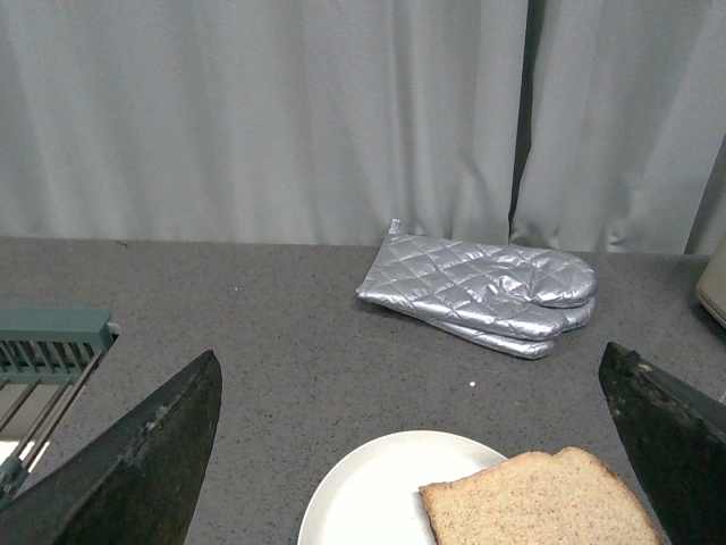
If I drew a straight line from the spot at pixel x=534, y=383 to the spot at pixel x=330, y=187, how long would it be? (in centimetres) 35.2 cm
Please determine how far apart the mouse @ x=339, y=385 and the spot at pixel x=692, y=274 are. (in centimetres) No mouse in this image
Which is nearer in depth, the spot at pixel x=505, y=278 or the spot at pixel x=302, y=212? The spot at pixel x=505, y=278
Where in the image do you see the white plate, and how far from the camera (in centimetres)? x=376, y=489, 35.3 cm
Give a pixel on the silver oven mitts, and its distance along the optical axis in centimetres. x=482, y=290, 51.5 cm
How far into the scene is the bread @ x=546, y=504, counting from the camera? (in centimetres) 31.4 cm
